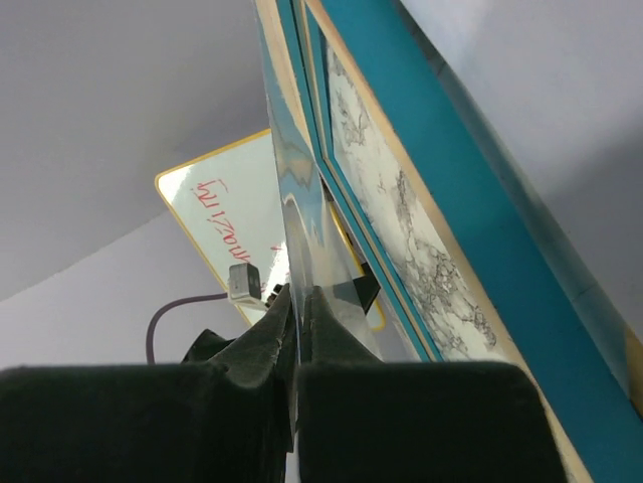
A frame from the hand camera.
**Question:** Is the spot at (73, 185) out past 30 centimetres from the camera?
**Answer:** Yes.

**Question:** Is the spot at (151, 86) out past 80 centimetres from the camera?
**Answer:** No.

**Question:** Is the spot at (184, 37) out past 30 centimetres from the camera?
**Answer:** Yes.

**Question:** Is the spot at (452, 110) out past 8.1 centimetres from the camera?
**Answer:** Yes.

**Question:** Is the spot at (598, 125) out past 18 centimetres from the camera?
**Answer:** No.

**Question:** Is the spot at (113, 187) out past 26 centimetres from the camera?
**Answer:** Yes.

